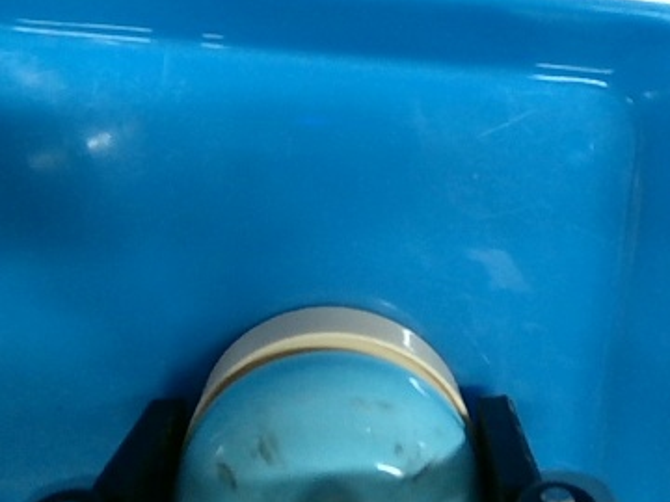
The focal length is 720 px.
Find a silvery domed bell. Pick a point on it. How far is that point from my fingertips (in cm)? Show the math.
Where the fingertips would meet: pixel (329, 426), depth ≈ 16.4 cm
Silvery domed bell: pixel (330, 458), depth ≈ 12.0 cm
Ahead = object depth − fingertip depth = 12.0 − 16.4 = -4.4 cm
Right of the fingertips ≈ 0.3 cm
Down from the fingertips ≈ -1.0 cm
Total distance = √(ahead² + right² + down²) = √((-4.4)² + 0.3² + (-1.0)²) = 4.5 cm
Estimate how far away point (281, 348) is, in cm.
13.9
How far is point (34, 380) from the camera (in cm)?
15.3
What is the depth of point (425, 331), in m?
0.154
